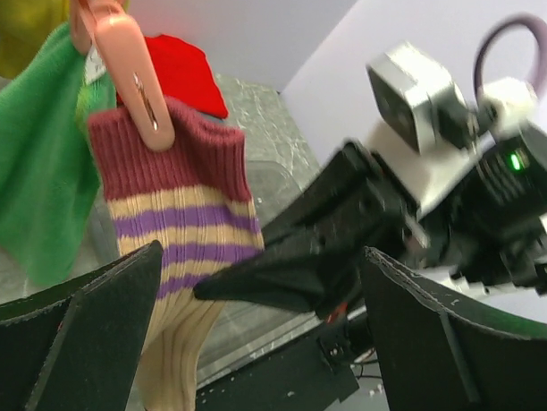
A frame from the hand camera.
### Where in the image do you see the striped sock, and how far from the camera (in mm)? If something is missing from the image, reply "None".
(182, 218), 176 millimetres

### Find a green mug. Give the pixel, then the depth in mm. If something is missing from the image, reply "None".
None

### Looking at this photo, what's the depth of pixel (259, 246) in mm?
199 millimetres

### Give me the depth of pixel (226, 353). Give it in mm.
528 millimetres

